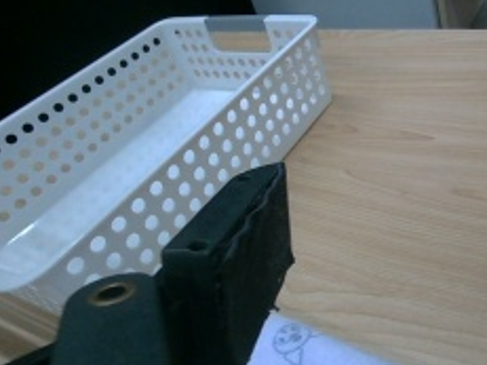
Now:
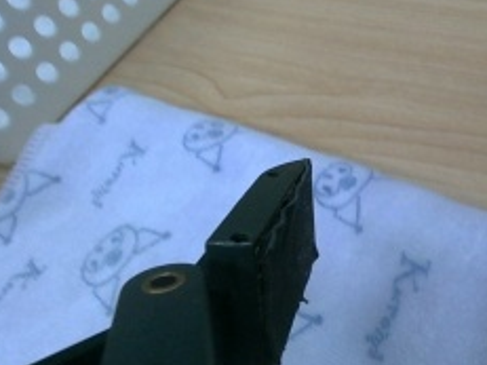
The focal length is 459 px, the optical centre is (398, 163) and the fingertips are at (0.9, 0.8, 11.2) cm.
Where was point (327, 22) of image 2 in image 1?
[367, 228]
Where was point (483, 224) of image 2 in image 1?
out of view
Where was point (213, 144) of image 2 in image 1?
[296, 347]
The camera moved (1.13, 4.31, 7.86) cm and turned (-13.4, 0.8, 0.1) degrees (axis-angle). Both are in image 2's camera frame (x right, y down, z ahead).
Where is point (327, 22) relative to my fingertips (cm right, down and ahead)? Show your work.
Same point in image 1: (367, 228)
Lens distortion: small
With the camera's turn undone = (367, 228) rotated by (13.4, -0.8, -0.1) degrees = (361, 120)
Disparity in y = 120 − 22 = 98 px
Pixels from centre = 120 − 163 = -43 px
Depth = (focal length × move down − pixels from centre × move ahead) / disparity = (459 × 4.31 − (-43) × 7.86) / 98 = (1978.29 − (-337.98)) / 98 = 2316.27 / 98 = 23.6 cm
Right of the camera = (x − centre x) × depth / focal length = (327 − 398) × 23.6 / 459 = -3.7 cm
Down from the camera = (y − centre y) × depth / focal length = (22 − 163) × 23.6 / 459 = -7.2 cm
Offset = (right, down, depth) − fingertips = (-3.7, -7.2, 23.6) − (0.9, 0.8, 11.2) = (-4.6, -8.0, 12.4) cm
If I closed now, would that point be between the fingertips? no
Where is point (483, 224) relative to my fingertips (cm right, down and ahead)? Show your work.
Same point in image 1: out of view, so can't triangulate
Depth ≈ 12.0 cm
Right of the camera = (x − centre x) × depth / focal length = (483 − 398) × 12.0 / 459 = 2.2 cm
Down from the camera = (y − centre y) × depth / focal length = (224 − 163) × 12.0 / 459 = 1.6 cm
Offset = (right, down, depth) − fingertips = (2.2, 1.6, 12.0) − (0.9, 0.8, 11.2) = (1.3, 0.8, 0.8) cm
If I closed now, would that point be between the fingertips? yes
